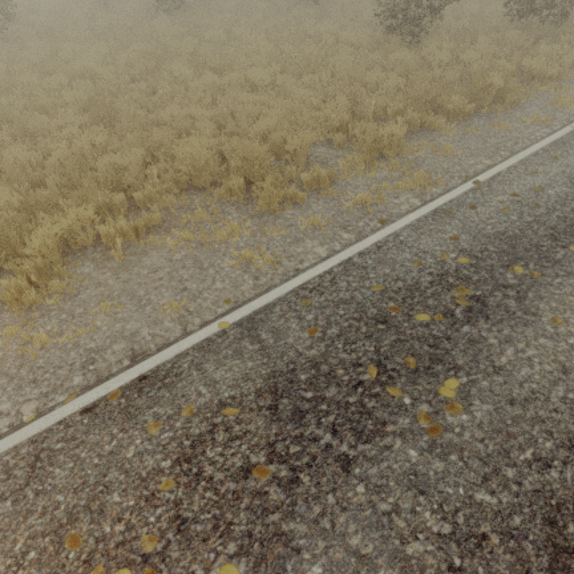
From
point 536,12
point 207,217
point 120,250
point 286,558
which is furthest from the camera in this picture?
point 536,12

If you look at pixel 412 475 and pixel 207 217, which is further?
pixel 207 217

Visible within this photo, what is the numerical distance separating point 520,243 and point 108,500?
552 centimetres

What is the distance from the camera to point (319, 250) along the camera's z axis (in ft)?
20.0

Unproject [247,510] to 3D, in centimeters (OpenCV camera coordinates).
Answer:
(-30, 173, 312)

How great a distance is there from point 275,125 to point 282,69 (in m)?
4.31

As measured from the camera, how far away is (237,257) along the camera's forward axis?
241 inches

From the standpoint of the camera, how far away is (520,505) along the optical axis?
9.78 ft

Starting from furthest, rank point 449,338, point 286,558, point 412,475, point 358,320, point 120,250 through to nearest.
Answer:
point 120,250, point 358,320, point 449,338, point 412,475, point 286,558

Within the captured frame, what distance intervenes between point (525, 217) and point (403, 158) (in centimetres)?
282

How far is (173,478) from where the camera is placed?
3.39m

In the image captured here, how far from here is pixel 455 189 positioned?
22.7 feet

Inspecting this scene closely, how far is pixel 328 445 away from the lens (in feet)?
11.5

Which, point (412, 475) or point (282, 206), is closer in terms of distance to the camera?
point (412, 475)

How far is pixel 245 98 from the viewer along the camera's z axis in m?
10.6

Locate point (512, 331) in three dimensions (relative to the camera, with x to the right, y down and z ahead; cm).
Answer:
(236, 48, 435)

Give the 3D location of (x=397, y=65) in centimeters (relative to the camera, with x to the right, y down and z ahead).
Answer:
(278, -541, 1115)

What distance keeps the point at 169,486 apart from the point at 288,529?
3.41 feet

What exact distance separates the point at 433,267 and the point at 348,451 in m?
2.81

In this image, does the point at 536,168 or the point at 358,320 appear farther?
the point at 536,168

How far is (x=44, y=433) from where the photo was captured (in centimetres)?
389

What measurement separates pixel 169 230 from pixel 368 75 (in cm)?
814

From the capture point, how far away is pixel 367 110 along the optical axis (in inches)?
377
